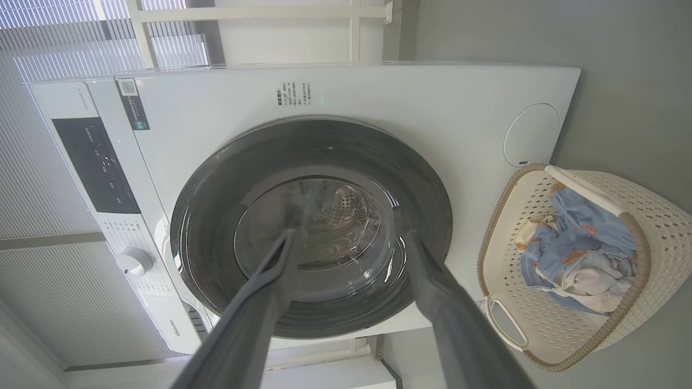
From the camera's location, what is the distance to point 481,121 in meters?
0.42

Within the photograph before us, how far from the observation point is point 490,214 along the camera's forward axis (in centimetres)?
51.2

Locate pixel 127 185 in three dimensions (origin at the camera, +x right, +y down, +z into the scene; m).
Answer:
(-0.327, -0.015, 0.393)

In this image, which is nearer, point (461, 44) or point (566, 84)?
point (566, 84)

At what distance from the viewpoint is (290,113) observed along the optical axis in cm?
37.5

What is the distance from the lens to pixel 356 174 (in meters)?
0.41

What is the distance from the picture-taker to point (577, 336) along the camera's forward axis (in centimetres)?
40.7

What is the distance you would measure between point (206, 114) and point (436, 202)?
0.37 metres

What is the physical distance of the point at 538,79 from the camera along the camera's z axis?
0.40m

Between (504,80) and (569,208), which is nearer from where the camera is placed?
(569,208)

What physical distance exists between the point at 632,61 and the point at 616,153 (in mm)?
128

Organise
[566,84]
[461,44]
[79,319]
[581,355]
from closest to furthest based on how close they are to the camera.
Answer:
[581,355]
[566,84]
[461,44]
[79,319]

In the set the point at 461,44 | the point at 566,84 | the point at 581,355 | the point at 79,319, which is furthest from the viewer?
the point at 79,319

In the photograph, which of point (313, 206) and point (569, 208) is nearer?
point (569, 208)

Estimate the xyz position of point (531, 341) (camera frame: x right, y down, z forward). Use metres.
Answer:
(0.303, 0.237, 0.420)

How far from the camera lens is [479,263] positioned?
0.52m

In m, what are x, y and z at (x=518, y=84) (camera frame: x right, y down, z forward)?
(0.269, -0.171, 0.402)

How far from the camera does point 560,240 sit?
0.40 m

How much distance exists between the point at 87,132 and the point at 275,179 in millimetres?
263

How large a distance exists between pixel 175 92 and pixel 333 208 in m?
0.31

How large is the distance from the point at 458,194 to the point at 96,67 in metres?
1.36

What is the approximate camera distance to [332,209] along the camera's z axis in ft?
1.68

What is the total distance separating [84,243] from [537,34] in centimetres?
208.9
